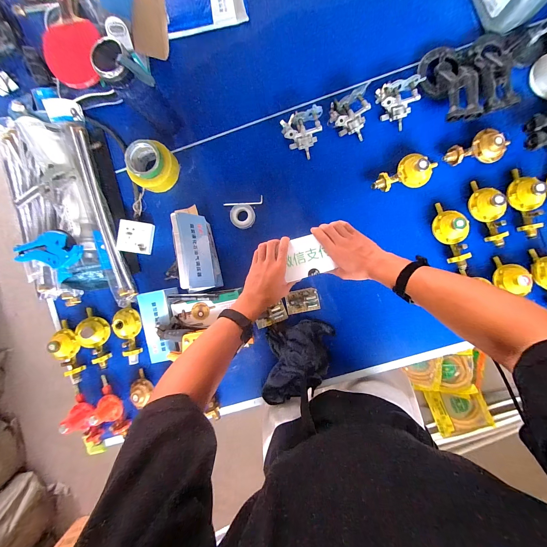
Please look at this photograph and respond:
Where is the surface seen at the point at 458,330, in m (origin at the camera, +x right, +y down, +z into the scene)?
(0.260, 0.081, 0.340)

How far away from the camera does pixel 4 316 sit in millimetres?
1428

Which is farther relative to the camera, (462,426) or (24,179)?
(462,426)

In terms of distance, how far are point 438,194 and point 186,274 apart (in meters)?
0.653

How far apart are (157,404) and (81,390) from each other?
585 millimetres

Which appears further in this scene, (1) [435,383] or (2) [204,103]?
(1) [435,383]

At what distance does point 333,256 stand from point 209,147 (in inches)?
17.84

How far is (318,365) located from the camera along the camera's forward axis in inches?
25.19

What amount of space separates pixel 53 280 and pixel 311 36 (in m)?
0.970

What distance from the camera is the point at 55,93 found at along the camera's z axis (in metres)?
0.631

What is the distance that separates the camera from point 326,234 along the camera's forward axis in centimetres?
52.5

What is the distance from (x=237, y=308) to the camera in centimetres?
46.5

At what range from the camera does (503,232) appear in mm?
590

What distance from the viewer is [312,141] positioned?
627 mm

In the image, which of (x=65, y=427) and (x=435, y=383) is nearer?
(x=65, y=427)

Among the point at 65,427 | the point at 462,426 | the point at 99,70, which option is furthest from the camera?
the point at 462,426

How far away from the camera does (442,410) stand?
1.233 meters

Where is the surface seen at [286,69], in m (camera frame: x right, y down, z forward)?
(0.035, -0.562, 0.668)

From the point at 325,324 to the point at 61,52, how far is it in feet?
3.053

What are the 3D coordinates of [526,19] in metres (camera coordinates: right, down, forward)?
(0.595, -0.596, 0.569)

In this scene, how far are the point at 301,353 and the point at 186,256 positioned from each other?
14.55 inches

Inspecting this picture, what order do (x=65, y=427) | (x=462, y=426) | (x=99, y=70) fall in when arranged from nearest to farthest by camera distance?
(x=99, y=70), (x=65, y=427), (x=462, y=426)

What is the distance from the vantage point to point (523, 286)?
0.566m
